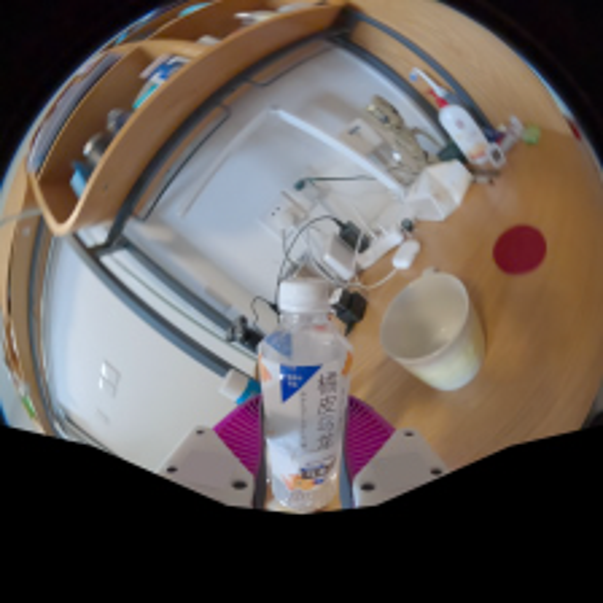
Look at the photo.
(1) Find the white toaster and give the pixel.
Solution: I can't see the white toaster here.
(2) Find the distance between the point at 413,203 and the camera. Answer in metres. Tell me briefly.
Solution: The camera sees the point at 413,203 at a depth of 0.403 m.
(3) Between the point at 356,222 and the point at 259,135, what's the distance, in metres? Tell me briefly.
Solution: Between the point at 356,222 and the point at 259,135, the distance is 0.326 m.
